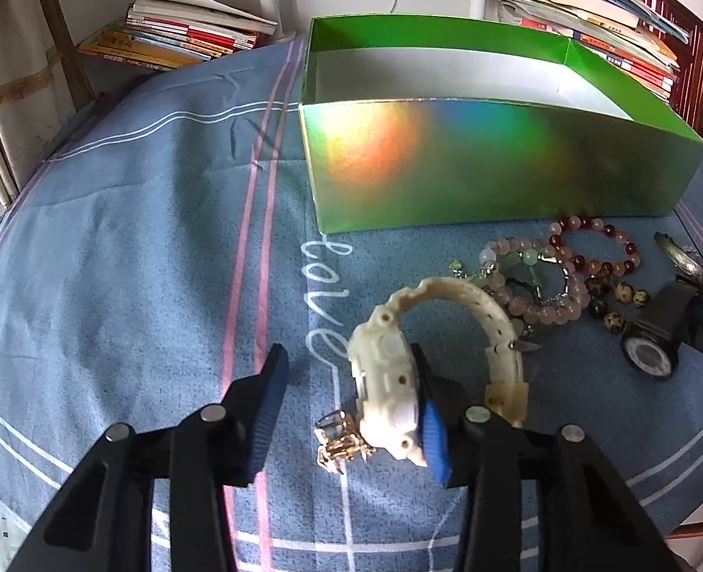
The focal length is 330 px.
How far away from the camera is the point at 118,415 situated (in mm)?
117

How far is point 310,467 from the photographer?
0.109 metres

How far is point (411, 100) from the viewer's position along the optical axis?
10.7cm

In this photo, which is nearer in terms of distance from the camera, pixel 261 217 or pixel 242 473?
pixel 242 473

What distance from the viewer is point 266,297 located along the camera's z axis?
15.1 centimetres

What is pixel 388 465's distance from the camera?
108 mm

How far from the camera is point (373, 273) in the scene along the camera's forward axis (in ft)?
0.511

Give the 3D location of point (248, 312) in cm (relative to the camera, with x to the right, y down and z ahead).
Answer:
(-4.8, 1.2, 14.7)

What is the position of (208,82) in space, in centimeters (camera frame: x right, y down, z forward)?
(-17.6, -24.8, 32.3)

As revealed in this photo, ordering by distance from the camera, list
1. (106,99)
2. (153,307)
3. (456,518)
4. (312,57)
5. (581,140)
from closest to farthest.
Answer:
(456,518), (581,140), (153,307), (312,57), (106,99)

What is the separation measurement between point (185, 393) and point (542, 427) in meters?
0.150

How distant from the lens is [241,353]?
0.444 ft

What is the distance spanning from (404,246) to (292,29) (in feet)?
1.786

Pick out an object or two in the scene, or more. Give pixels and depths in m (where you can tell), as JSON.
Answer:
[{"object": "empty green box", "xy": [478, 174], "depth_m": 0.138}, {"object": "black watch", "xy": [650, 351]}, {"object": "small gold ornament", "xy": [341, 445], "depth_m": 0.109}, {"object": "cream watch", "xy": [392, 383], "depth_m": 0.093}]

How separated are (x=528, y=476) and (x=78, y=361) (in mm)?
205

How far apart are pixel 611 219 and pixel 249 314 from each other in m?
0.230

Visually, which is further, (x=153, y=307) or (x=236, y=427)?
(x=153, y=307)

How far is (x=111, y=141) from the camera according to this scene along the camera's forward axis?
27.2cm
